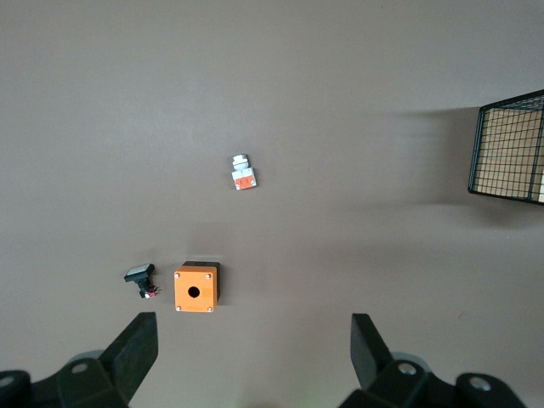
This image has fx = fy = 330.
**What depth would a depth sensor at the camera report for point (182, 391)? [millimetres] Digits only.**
704

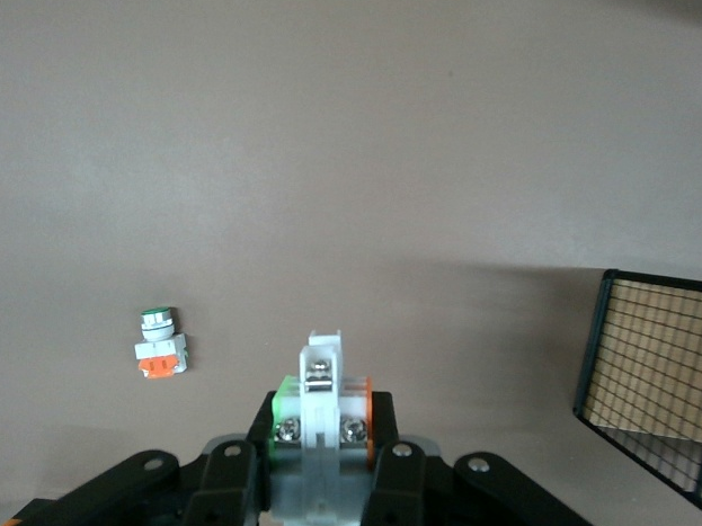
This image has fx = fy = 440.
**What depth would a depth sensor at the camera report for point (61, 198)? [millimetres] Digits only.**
418

